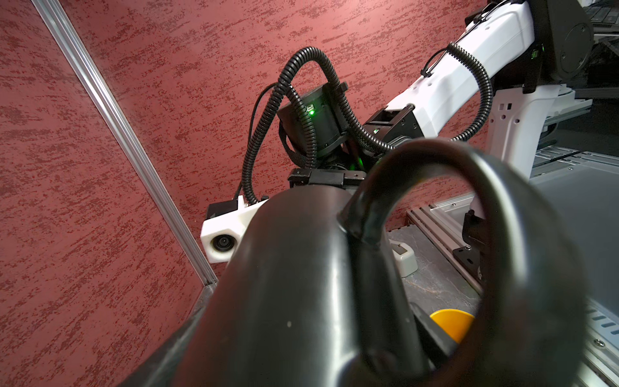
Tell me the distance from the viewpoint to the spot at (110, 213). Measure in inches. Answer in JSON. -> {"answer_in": 20.4}
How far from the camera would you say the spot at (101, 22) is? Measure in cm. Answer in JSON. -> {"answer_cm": 53.1}
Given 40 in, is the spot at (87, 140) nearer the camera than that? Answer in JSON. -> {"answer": true}
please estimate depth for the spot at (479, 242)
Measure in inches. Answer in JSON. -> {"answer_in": 15.0}
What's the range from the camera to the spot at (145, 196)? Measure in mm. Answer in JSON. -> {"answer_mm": 636}
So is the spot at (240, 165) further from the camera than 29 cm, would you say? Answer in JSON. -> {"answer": true}
